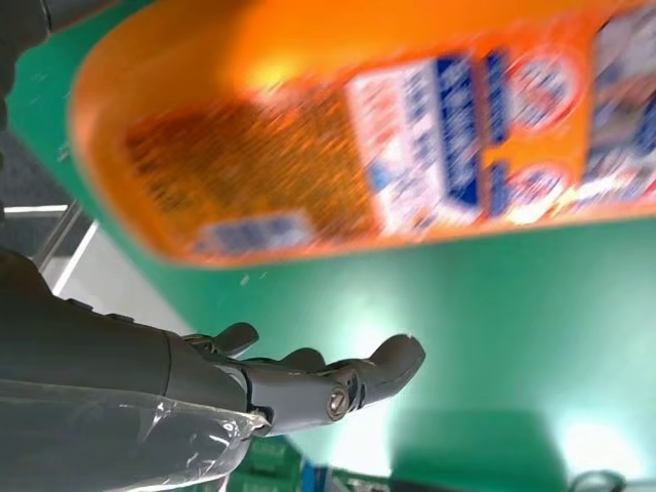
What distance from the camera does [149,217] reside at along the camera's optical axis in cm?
12.7

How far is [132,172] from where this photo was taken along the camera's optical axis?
0.118 meters

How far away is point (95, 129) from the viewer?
11.4cm

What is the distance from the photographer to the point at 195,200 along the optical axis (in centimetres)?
12.1

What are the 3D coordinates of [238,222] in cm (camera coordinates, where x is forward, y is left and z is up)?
(12.4, 2.6, 0.7)

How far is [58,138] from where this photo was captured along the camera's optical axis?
216 mm

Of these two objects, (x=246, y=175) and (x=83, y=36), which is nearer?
(x=246, y=175)

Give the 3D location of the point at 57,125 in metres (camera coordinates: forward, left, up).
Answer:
(0.210, 0.133, 0.059)

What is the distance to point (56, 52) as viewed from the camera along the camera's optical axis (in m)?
0.181

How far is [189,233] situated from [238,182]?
26mm

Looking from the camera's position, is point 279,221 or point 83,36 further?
point 83,36

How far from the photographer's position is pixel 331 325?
33.9 cm

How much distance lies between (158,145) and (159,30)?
0.029 meters

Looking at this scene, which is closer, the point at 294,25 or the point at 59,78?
the point at 294,25

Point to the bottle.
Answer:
[405,134]

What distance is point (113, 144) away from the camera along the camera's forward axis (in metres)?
0.115

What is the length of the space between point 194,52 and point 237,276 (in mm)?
213

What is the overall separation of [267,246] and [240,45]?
5.4 cm
